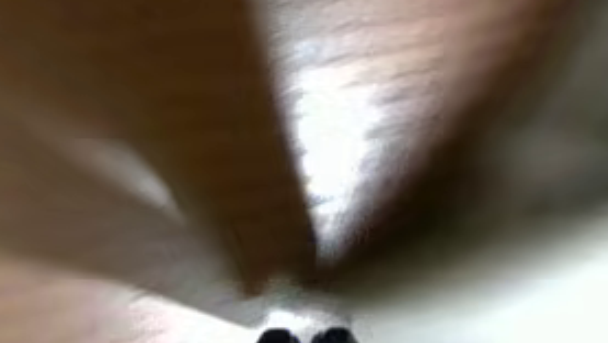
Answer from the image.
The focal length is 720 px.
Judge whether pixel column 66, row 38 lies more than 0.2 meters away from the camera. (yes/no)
No.
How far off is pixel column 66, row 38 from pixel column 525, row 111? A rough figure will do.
~0.05 meters
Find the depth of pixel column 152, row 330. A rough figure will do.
That's 0.10 meters.
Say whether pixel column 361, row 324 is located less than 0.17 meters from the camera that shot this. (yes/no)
Yes.
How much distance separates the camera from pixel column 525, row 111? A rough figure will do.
Maybe 0.09 meters.
